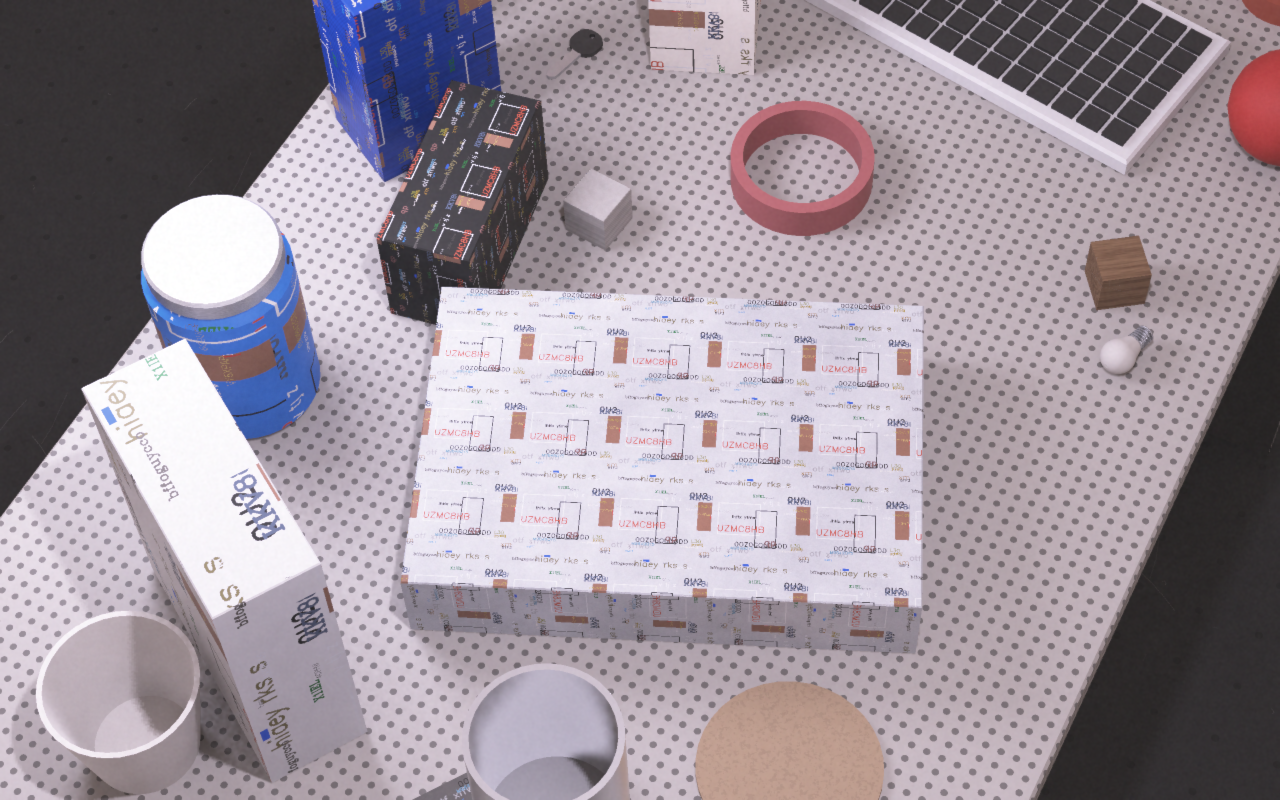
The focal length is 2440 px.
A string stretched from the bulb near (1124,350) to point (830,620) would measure 26 cm.
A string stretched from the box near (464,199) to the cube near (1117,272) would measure 40 cm.
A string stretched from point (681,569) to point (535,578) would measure 8 cm.
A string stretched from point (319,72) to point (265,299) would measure 125 cm.
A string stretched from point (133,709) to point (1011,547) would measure 51 cm.
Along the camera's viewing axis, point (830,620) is 136 cm out.
